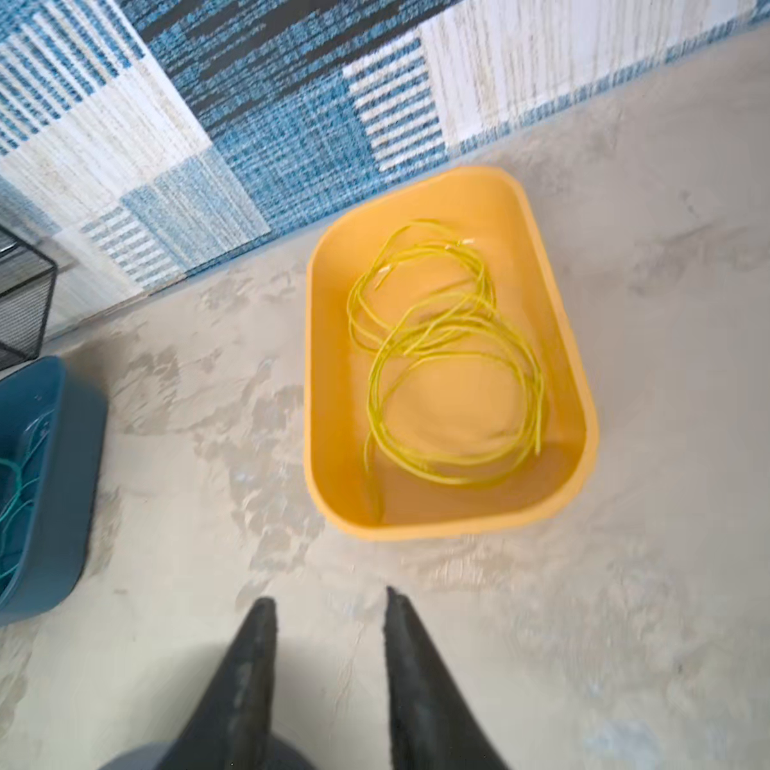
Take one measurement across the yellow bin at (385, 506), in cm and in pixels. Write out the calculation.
Real size ≈ 16.5 cm
Edge pixels: (305, 399), (569, 323)
Size in the image = √((569 - 305)² + (399 - 323)²) = 275 px
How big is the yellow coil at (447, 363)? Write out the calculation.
Real size ≈ 20.3 cm
Edge pixels: (431, 221), (461, 485)
Size in the image = √((461 - 431)² + (485 - 221)²) = 266 px
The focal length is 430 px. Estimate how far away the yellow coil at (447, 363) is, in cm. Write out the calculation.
Depth = focal length · real size / size in the image = 430 · 20.3 / 266 = 32.8 cm
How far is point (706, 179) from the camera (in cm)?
31.0
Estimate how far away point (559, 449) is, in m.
0.266
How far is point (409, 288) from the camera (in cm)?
37.7
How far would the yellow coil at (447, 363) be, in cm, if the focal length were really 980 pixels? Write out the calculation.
Depth = focal length · real size / size in the image = 980 · 20.3 / 266 = 74.8 cm
